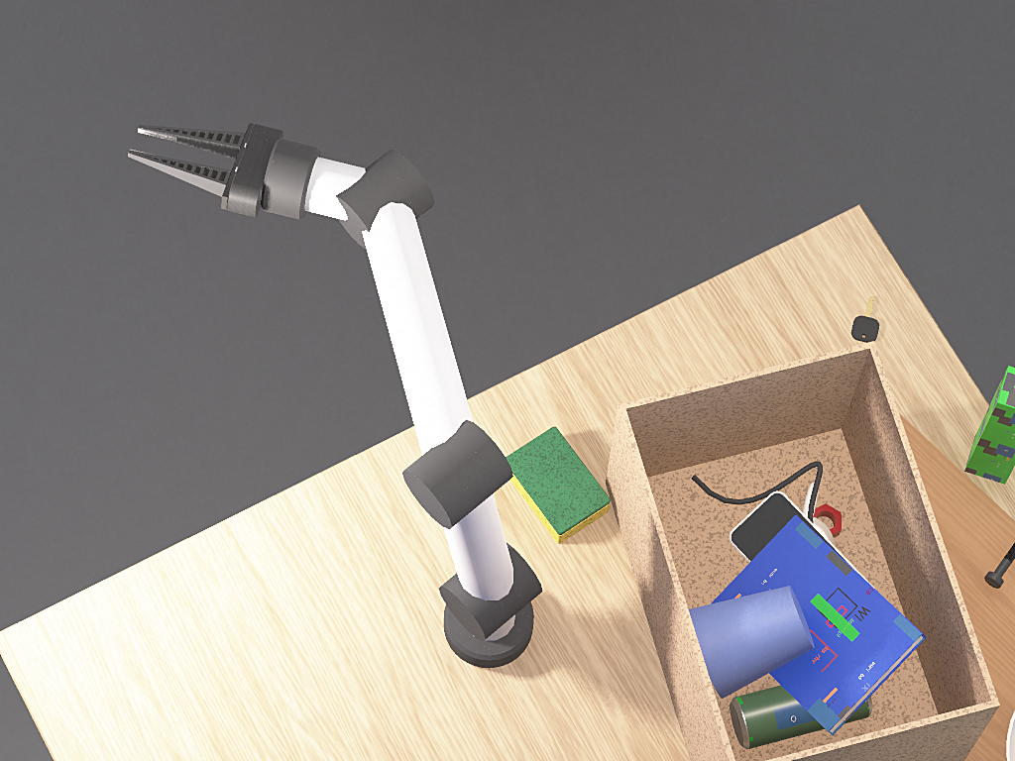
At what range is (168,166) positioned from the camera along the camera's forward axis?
2900mm

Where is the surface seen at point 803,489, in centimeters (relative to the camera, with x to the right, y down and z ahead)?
(30.5, 11.2, 311.7)

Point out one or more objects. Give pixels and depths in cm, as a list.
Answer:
- cup [750,636]: 284.6 cm
- book [835,623]: 289.4 cm

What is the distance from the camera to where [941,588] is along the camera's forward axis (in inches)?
113.97

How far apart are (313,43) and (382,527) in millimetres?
1347

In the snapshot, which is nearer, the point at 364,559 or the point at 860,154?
the point at 364,559

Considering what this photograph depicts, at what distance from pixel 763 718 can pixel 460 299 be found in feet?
4.212

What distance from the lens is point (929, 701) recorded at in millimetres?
3035

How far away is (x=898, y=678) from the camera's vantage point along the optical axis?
9.984ft

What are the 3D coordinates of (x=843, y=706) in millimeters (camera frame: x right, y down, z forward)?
(317, 308, 2857)

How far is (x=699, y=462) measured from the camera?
3.118 metres

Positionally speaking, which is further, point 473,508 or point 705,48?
point 705,48

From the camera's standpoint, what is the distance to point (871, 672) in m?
2.857

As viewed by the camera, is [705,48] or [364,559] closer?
[364,559]

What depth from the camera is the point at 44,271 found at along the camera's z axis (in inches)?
162.69

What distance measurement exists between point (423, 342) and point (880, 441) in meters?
0.494

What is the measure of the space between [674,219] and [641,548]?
49.91 inches

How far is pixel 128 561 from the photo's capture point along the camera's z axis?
3.980 m
